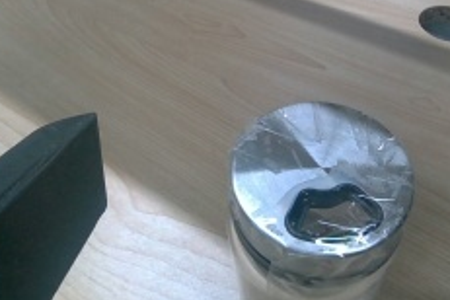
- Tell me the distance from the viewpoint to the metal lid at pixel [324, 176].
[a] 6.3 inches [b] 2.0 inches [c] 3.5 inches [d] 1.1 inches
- [a]
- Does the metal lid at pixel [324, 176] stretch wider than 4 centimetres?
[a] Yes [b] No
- [a]
